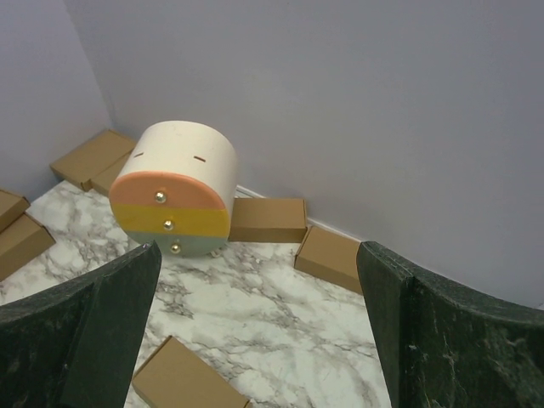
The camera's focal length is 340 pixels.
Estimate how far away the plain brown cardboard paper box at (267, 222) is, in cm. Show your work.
Physical size ≈ 10.5 cm
Endpoints: (267, 198), (267, 241)
Size in pixels = 241 − 198 = 43 px
Depth = focal length × physical size ÷ size in pixels = 340 × 10.5 ÷ 43 = 83.0 cm
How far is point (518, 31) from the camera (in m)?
0.43
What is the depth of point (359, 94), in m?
0.58
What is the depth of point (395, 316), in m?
0.11
